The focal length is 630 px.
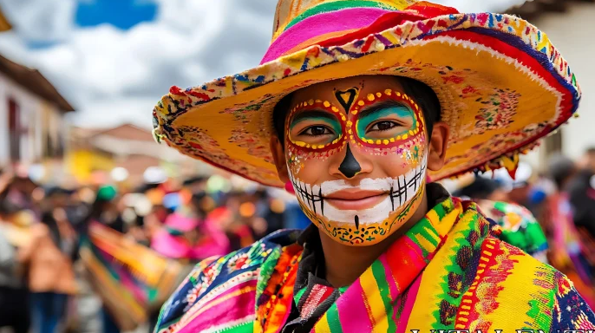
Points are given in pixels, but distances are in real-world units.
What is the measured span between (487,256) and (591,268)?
513 centimetres

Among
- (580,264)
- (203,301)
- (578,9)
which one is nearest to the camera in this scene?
(203,301)

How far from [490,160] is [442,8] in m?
0.98

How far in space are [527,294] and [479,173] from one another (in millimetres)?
1205

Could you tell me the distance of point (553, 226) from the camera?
6598mm

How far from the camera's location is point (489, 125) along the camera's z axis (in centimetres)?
223

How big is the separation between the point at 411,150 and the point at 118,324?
6120 millimetres

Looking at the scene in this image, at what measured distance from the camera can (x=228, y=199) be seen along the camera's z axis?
1028 centimetres

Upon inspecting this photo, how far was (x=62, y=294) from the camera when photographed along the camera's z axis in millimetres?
7409

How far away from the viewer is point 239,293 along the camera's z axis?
2.10 m

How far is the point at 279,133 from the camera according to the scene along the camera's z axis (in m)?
2.07

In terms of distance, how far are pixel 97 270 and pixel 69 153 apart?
124 feet

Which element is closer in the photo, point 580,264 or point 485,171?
point 485,171

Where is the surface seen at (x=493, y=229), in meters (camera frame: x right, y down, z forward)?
(0.61, 0.20, 1.95)

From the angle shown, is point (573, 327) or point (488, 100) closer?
point (573, 327)

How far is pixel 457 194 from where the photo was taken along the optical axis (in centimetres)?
655

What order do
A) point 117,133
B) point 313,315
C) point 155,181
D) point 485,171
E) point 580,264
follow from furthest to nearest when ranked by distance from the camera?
point 117,133 > point 155,181 > point 580,264 > point 485,171 > point 313,315

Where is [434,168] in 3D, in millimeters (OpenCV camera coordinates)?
(446, 7, 2038)

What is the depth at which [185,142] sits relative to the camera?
227 centimetres

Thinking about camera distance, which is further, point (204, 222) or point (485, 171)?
point (204, 222)

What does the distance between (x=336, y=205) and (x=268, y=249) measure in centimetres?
56

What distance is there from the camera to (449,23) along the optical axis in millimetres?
1483

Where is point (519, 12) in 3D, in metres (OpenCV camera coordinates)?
(4.62, -3.20, 13.03)
